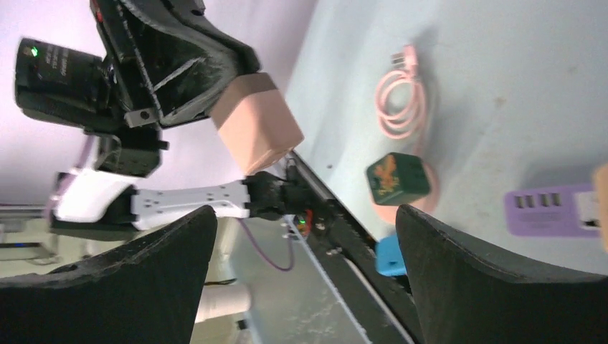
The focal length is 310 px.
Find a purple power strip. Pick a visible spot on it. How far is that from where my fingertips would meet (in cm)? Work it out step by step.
Where the fingertips would meet: at (305, 209), depth ~ 14.9 cm
Purple power strip: at (550, 211), depth ~ 29.6 cm
Forward = object depth - fingertip depth = 29.6 - 14.9 = 14.7 cm
Right of the fingertips ~ 23.7 cm
Down from the fingertips ~ 2.0 cm
Straight-line distance = sqrt(forward**2 + right**2 + down**2) = sqrt(14.7**2 + 23.7**2 + 2.0**2) = 28.0 cm
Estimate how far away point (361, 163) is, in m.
0.556
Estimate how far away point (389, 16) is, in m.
0.524
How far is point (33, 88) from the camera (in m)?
0.228
